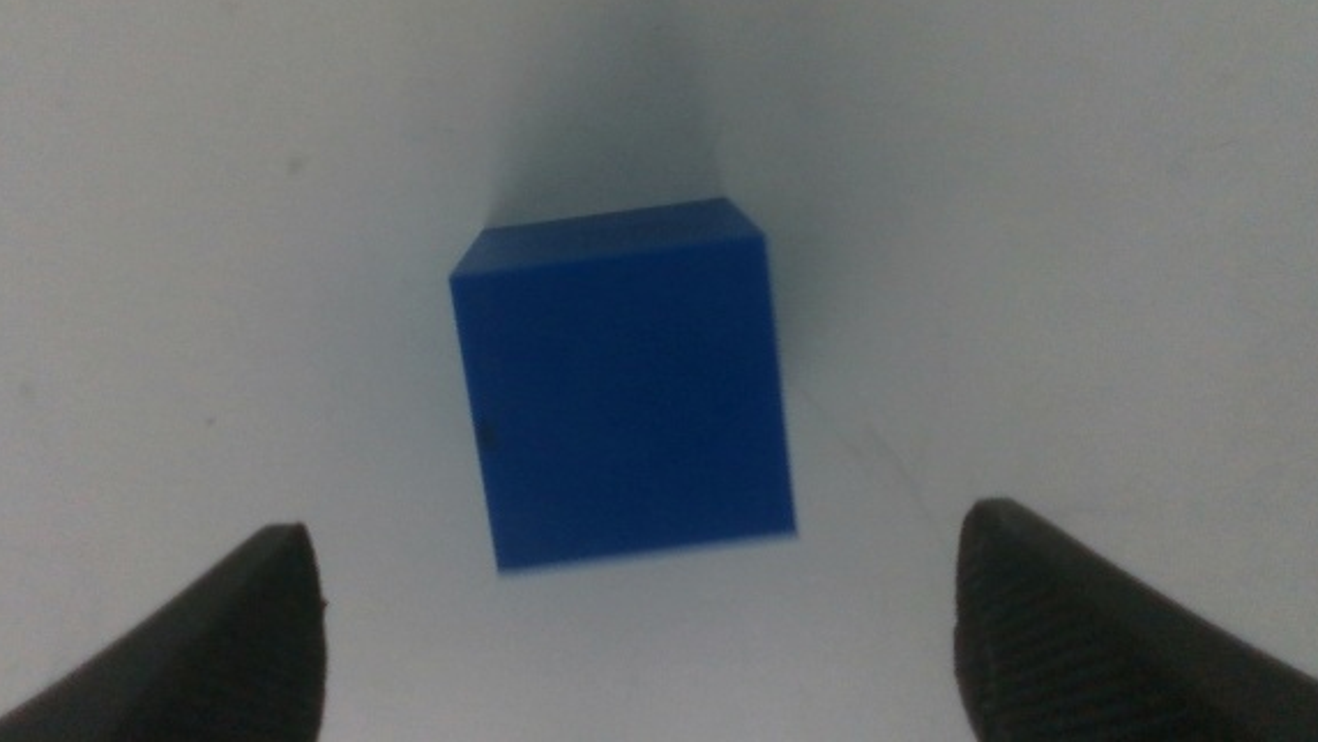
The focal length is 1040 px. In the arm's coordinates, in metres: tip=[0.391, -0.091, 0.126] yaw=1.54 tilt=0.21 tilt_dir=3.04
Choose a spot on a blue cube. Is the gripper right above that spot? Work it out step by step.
Blue cube: pixel (620, 385)
Going straight down, the gripper lands at: (643, 459)
Offset right in the image ~ -0.003 m
Offset up in the image ~ 0.012 m
Image right, in the arm's axes = (cos(yaw), sin(yaw)) = (cos(1.54), sin(1.54)) = (0.031, 1.000)
Image up, in the arm's axes = (-sin(yaw), cos(yaw)) = (-1.000, 0.031)
Move = offset right * image right + offset up * image up = -0.003 * (0.031, 1.000) + 0.012 * (-1.000, 0.031) = (-0.012, -0.003) m
Target = tip + move = (0.391, -0.091) + (-0.012, -0.003) = (0.379, -0.094) m
Distance to move = sqrt((-0.012)**2 + (-0.003)**2) = 0.012 m
Lined up (within 0.02 m)? 0.012 < 0.02, so yes
